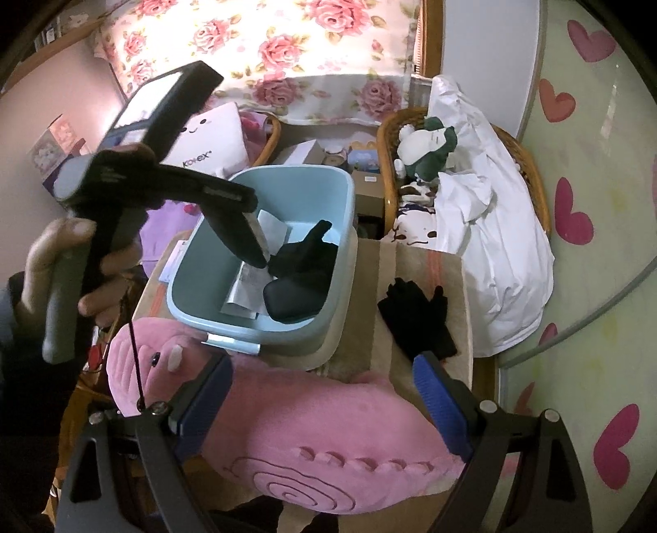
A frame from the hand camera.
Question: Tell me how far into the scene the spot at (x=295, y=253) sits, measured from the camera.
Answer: 18.6 inches.

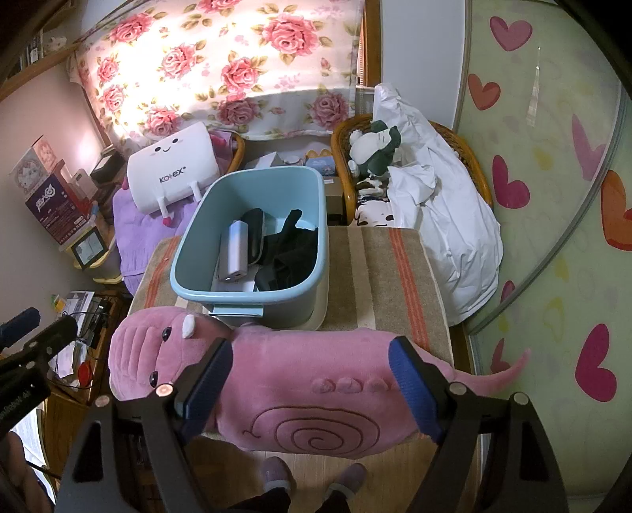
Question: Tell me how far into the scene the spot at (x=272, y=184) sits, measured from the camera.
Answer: 21.4 inches.

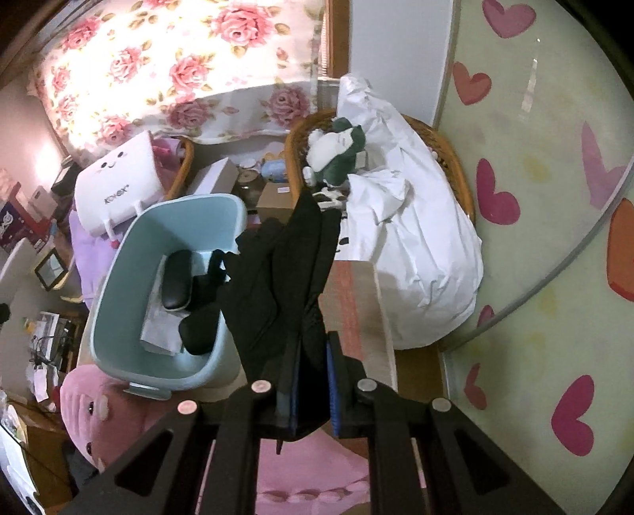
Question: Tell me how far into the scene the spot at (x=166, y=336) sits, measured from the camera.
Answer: 15.2 inches.

